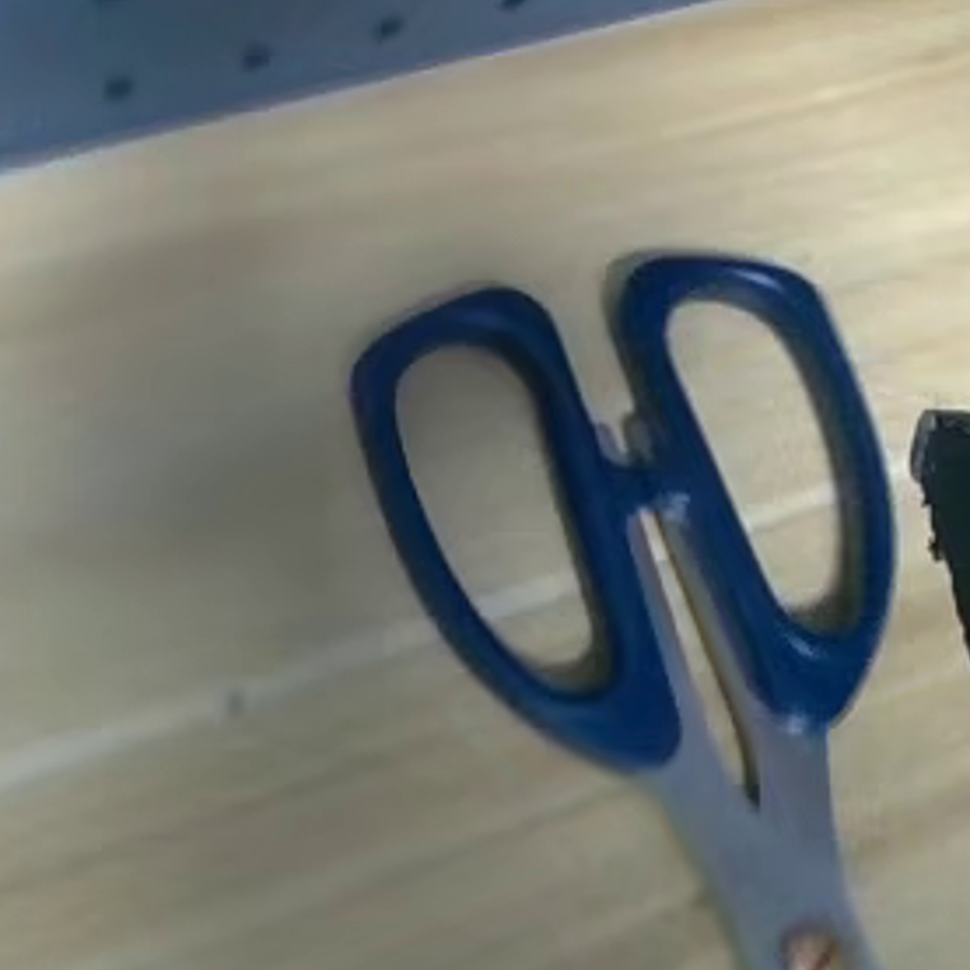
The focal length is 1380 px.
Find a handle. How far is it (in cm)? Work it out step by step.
Pixel: (618, 712)
Edge pixels: (429, 314), (628, 769)
Apparent span = √((628 - 429)² + (769 - 314)²) = 497 px
Real span ≈ 7.7 cm
Distance from the camera = focal length · real span / apparent span = 1380 · 7.7 / 497 = 21.4 cm
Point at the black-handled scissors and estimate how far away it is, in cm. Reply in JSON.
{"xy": [758, 828], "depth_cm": 19.4}
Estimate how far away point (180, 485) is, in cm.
21.6
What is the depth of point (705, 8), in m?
0.27
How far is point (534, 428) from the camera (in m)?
0.23
